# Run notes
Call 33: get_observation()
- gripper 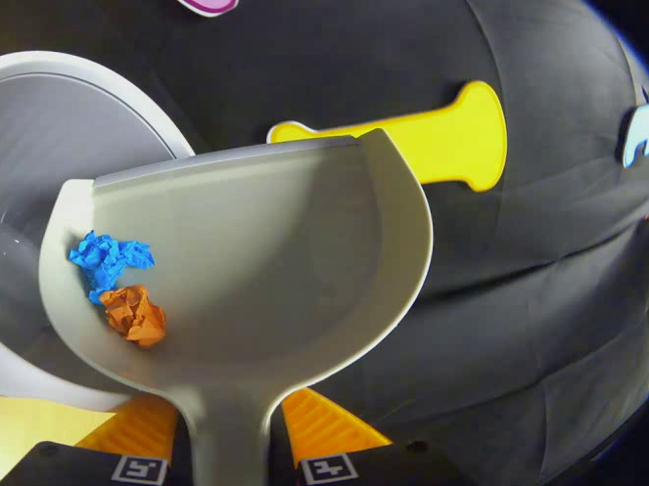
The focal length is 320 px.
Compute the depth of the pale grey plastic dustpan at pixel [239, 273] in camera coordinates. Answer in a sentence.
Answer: The depth of the pale grey plastic dustpan at pixel [239, 273] is 144 millimeters.
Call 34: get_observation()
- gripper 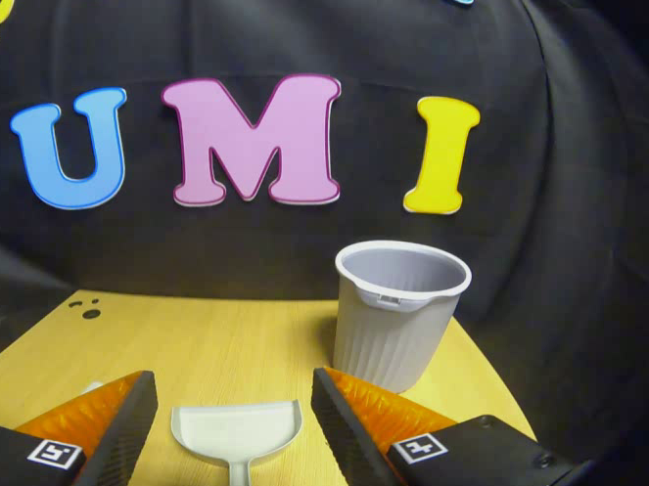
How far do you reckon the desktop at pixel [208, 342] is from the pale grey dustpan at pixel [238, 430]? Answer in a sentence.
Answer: The 3D distance between the desktop at pixel [208, 342] and the pale grey dustpan at pixel [238, 430] comes to 259 millimeters.
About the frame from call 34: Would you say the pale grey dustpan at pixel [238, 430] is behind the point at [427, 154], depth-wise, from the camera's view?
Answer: no
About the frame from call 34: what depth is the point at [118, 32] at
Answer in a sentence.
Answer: The range from the camera to the point at [118, 32] is 366 millimeters.
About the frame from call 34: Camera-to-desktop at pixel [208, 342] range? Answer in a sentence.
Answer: The distance between the lens and the desktop at pixel [208, 342] is 585 millimeters.
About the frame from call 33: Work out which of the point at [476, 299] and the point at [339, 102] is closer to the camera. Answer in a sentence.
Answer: In the depth comparison of the point at [476, 299] and the point at [339, 102], the closer one is the point at [339, 102].
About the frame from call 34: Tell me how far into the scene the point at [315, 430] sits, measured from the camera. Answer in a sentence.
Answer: Looking through the camera, the point at [315, 430] is about 396 millimeters away.
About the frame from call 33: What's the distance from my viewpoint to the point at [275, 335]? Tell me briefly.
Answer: The camera depth at the point at [275, 335] is 138 millimeters.
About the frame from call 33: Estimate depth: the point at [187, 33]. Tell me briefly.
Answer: The point at [187, 33] is at a depth of 222 millimeters.
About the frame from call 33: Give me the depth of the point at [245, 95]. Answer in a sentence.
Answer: The camera is separated from the point at [245, 95] by 292 millimeters.
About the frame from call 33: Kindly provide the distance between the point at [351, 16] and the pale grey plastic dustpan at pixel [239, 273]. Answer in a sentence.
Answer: The distance separating the point at [351, 16] and the pale grey plastic dustpan at pixel [239, 273] is roughly 280 millimeters.
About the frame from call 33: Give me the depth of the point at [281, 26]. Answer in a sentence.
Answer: Measured from the camera, the point at [281, 26] is 229 millimeters away.
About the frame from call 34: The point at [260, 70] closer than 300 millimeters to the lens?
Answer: no
